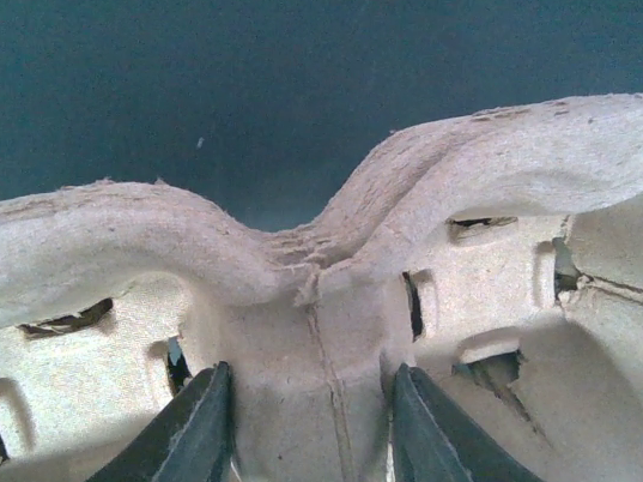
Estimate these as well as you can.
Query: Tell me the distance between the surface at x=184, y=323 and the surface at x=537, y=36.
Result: 21.7 cm
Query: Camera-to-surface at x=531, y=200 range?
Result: 10.2 cm
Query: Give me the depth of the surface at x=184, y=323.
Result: 10.6 cm
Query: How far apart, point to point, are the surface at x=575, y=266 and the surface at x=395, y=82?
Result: 11.6 cm
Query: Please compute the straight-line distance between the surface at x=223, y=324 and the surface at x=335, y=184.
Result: 13.3 cm
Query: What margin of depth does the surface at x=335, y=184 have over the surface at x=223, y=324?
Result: 12.4 cm
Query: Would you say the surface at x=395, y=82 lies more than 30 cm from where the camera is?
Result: No
